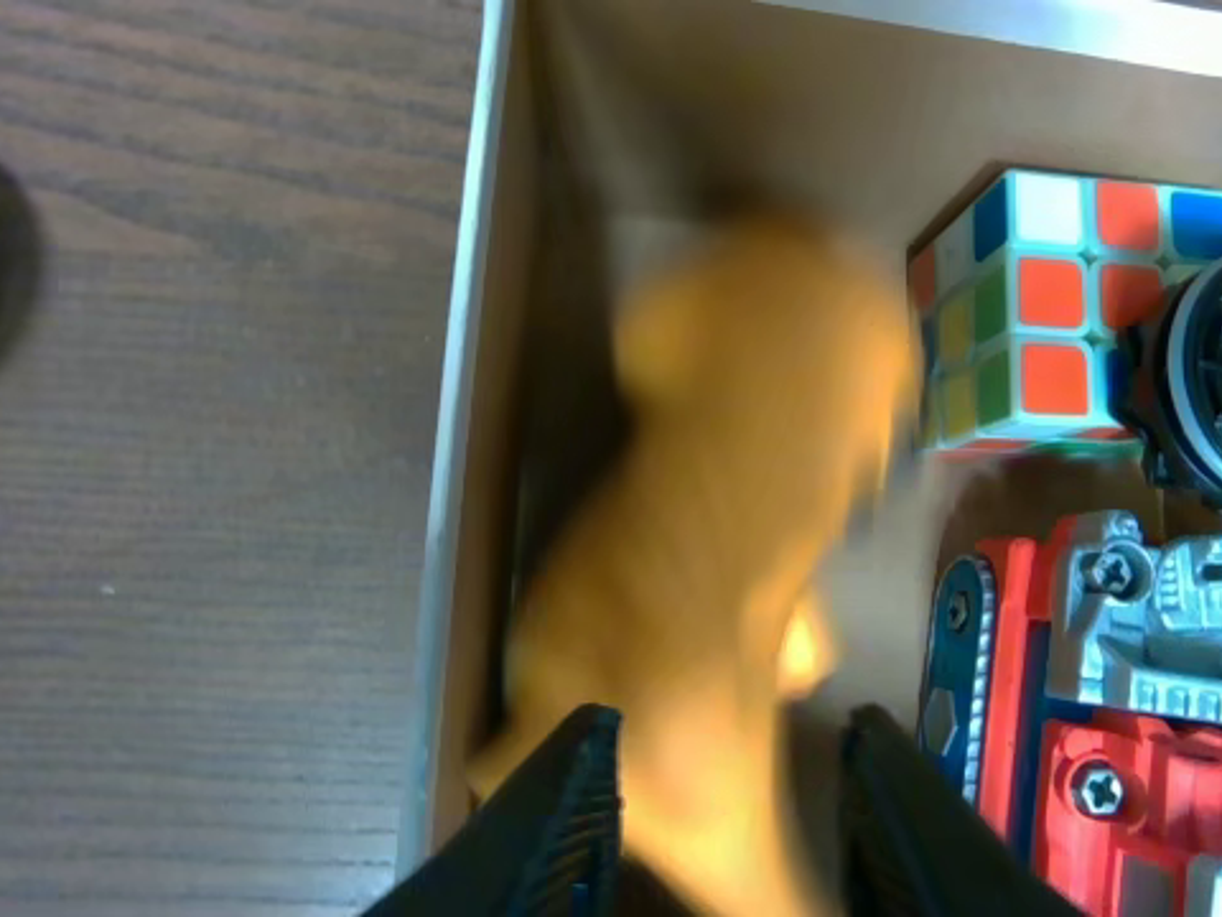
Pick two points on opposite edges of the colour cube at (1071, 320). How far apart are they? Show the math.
True span ≈ 5.8 cm
Opposite edges: (1071, 177), (1071, 441)
Span in the image = 441 - 177 = 264 px
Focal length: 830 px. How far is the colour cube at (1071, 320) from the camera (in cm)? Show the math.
Depth = focal length * true span / span in the image = 830 * 5.8 / 264 = 18.2 cm
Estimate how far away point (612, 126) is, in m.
0.187
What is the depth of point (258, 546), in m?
0.197
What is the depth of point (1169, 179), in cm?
19.3
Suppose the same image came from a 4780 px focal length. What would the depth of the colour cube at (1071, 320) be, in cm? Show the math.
Depth = focal length * true span / span in the image = 4780 * 5.8 / 264 = 105.0 cm
